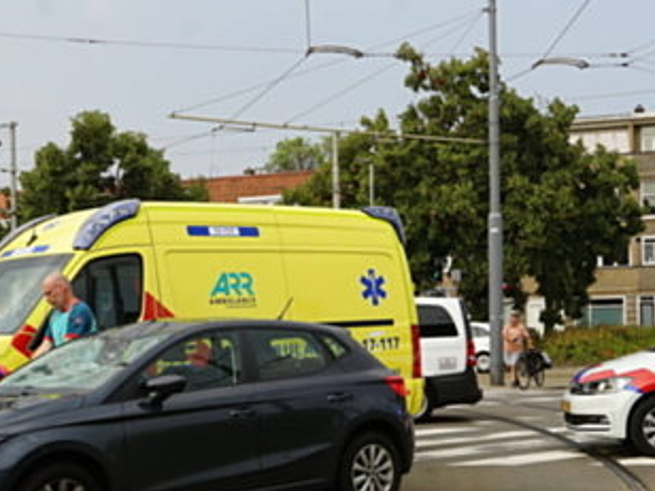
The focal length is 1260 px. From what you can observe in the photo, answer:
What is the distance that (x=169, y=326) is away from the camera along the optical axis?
8.92 m

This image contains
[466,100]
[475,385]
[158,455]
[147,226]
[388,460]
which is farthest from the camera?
[466,100]

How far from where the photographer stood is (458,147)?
37473mm

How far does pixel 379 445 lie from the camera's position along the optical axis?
964 centimetres

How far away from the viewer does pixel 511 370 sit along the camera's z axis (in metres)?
31.4

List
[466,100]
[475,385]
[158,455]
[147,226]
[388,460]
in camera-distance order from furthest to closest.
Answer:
[466,100], [475,385], [147,226], [388,460], [158,455]

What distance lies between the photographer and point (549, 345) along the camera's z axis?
128 ft

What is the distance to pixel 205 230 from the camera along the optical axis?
1222 centimetres

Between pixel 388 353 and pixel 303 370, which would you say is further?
pixel 388 353

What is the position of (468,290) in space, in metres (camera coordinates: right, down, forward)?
(4.31, 1.38, 38.72)

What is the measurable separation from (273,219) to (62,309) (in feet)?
10.7

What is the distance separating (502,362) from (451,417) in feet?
38.1

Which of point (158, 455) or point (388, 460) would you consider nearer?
point (158, 455)

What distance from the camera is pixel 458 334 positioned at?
750 inches

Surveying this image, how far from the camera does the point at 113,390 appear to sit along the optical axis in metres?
8.11

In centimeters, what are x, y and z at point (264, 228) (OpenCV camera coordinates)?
(-63, -17, 1270)

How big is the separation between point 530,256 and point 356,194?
7.93 metres

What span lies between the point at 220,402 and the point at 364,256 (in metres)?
5.12

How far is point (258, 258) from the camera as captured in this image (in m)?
12.5

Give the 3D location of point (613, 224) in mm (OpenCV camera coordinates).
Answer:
(8763, -630, 39236)

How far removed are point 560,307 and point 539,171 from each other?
14.2ft

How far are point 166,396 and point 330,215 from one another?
551cm

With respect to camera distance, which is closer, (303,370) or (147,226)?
(303,370)
